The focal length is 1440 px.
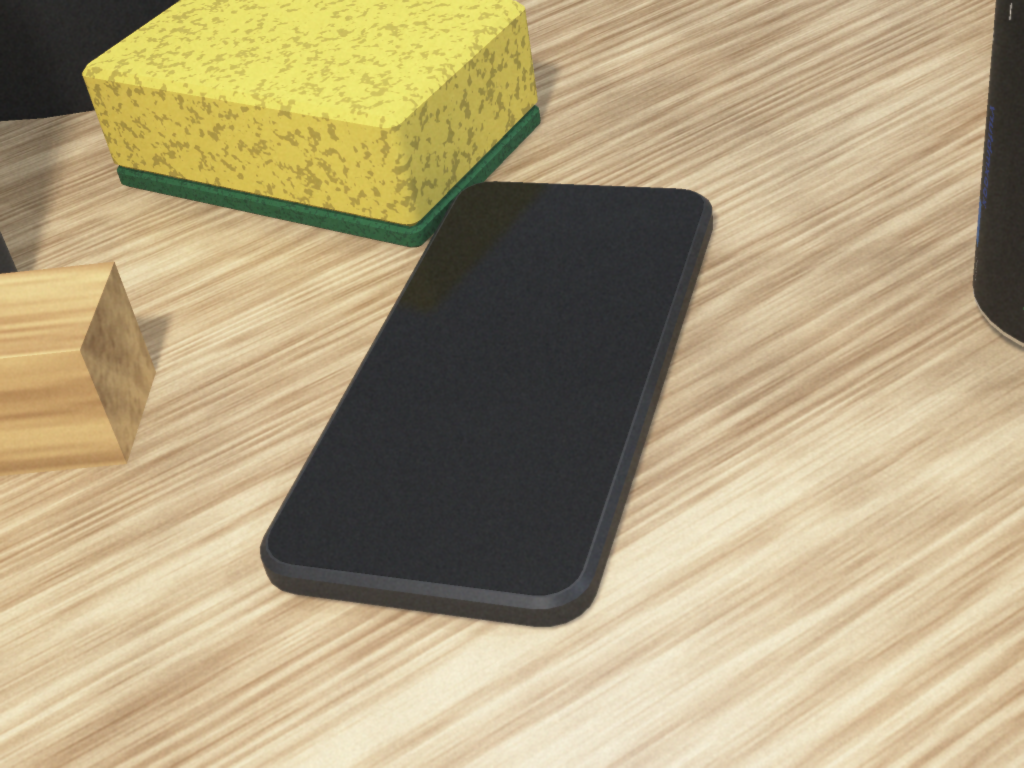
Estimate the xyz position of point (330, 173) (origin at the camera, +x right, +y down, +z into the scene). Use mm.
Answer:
(-47, -54, 372)

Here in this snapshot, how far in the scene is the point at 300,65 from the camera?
0.380 m

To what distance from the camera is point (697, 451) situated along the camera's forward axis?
302 mm

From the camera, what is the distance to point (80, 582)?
0.296 meters

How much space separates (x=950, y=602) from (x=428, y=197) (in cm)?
17.3

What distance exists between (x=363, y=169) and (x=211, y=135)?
0.050 metres

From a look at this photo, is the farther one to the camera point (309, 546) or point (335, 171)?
point (335, 171)

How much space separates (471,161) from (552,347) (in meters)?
0.085

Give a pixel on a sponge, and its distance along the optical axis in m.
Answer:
(320,107), 0.361 m

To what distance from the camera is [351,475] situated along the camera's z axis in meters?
0.298

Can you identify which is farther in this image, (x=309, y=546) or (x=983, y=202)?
(x=983, y=202)

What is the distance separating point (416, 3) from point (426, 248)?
3.22 inches

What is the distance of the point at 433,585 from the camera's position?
272 mm

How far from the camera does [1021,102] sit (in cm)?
27.7

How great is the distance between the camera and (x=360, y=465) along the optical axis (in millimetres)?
300

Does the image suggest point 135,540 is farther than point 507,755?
Yes

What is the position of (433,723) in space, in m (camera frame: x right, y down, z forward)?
(-0.014, 0.060, 0.257)

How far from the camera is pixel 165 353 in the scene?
1.163ft
